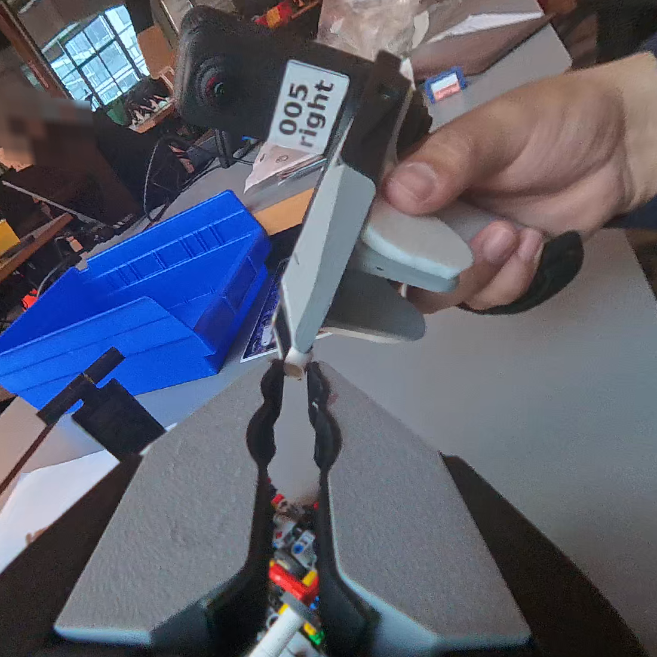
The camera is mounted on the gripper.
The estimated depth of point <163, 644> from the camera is 5.6 centimeters.
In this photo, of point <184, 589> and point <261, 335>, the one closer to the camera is point <184, 589>.
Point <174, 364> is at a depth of 45.6 centimeters.
